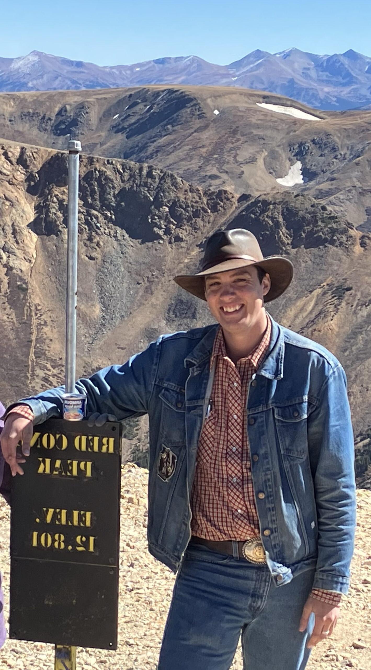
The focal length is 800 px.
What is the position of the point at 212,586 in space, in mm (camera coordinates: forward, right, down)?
(2961, 100, 929)

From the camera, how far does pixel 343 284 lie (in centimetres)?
3669

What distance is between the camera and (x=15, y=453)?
3055 millimetres

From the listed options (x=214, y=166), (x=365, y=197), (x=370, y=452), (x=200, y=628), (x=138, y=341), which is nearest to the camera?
(x=200, y=628)

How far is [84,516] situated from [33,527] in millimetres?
217

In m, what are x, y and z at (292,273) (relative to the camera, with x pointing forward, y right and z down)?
(3.23, 0.43, -0.25)

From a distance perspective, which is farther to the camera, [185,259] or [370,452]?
[185,259]

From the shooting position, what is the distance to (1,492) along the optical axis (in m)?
3.28

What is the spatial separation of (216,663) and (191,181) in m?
65.8

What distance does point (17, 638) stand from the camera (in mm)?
3221

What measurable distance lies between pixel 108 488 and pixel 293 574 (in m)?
0.77

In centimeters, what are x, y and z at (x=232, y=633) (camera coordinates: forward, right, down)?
(296, 17, 110)

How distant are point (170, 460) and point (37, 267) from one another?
37.4m

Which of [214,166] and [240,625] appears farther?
[214,166]

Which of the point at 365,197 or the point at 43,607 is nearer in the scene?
the point at 43,607

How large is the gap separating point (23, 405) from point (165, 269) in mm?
38930

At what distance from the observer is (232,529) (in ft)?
9.73

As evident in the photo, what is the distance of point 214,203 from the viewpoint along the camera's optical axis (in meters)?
44.2

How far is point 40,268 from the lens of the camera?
3962cm

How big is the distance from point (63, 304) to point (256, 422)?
122 ft

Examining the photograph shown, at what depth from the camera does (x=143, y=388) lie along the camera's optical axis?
3197 millimetres

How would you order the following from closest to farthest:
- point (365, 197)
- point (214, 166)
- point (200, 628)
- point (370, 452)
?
point (200, 628) < point (370, 452) < point (365, 197) < point (214, 166)

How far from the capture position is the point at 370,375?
3061cm
